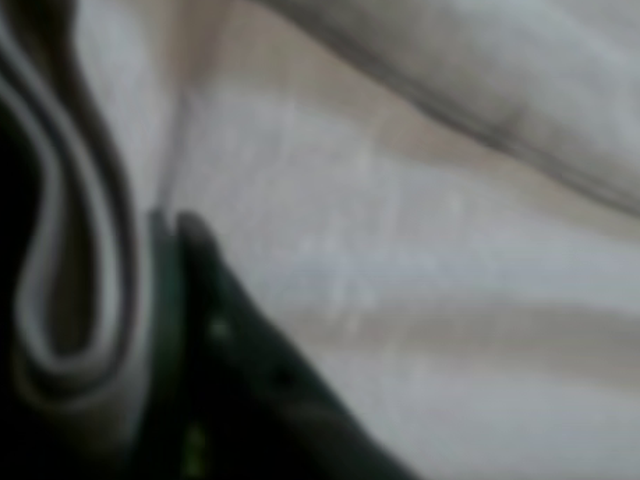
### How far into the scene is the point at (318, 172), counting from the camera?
About 14.4cm.

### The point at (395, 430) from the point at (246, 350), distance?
About 7.3cm apart.

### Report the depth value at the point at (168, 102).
About 12.6cm.

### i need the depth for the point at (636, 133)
The depth is 18.3cm.

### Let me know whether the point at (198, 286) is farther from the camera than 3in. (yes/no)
yes

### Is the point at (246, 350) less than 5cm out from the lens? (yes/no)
no

